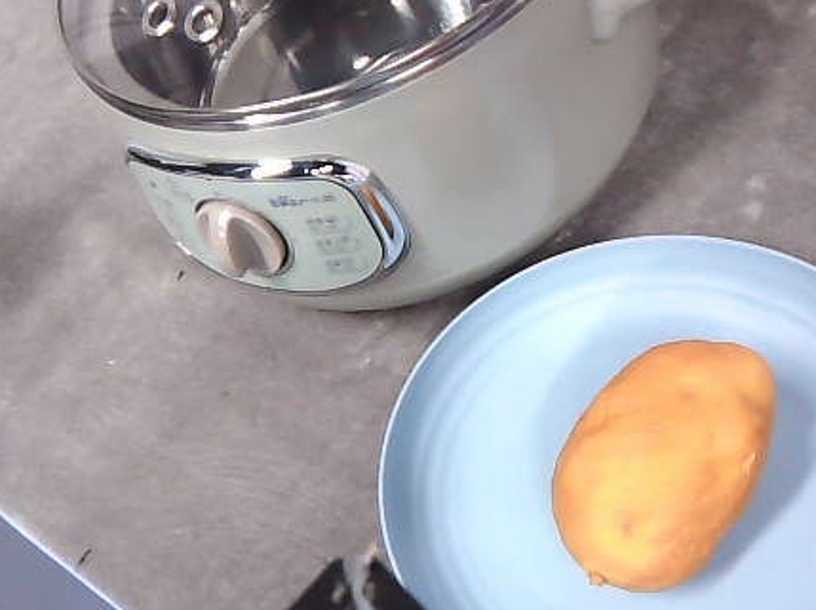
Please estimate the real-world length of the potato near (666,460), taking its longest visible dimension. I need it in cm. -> about 9.4 cm
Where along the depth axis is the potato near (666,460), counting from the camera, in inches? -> about 10.7 in
